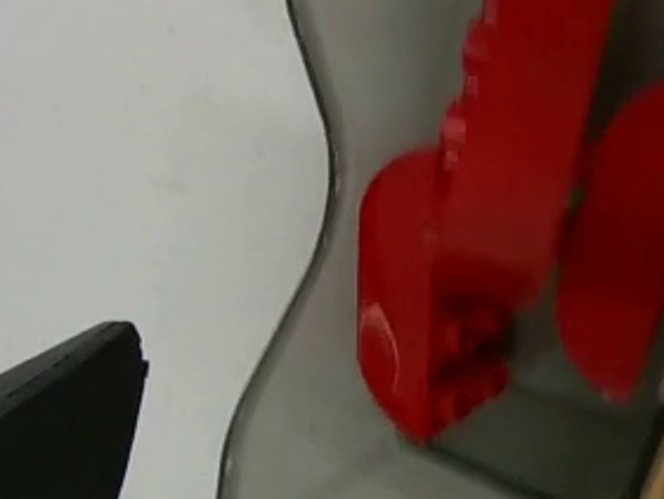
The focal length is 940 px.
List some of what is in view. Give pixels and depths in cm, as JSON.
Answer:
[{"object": "red legos", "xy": [497, 185], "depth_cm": 17.1}]

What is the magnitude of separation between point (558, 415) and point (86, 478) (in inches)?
4.82

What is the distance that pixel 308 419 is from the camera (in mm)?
206

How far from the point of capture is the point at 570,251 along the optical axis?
0.562 feet

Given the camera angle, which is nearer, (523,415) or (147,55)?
(523,415)

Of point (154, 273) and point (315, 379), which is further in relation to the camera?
point (154, 273)

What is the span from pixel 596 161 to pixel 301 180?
0.339 feet

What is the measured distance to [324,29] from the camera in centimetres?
16.8

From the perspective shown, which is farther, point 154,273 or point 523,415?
point 154,273

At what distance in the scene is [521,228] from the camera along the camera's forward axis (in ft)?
0.57

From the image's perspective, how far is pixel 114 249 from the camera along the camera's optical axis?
0.30 m

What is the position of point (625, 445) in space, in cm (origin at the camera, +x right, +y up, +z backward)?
(6.7, -4.5, -20.9)

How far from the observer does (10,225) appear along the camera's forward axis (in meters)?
0.33

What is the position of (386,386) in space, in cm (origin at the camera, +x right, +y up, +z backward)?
(1.2, -2.9, -20.0)

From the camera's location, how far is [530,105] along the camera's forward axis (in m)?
0.17

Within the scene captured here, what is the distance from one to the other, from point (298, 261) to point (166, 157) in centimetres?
5.4

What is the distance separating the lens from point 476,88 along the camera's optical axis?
0.17 meters

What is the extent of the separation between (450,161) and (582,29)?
0.03 meters
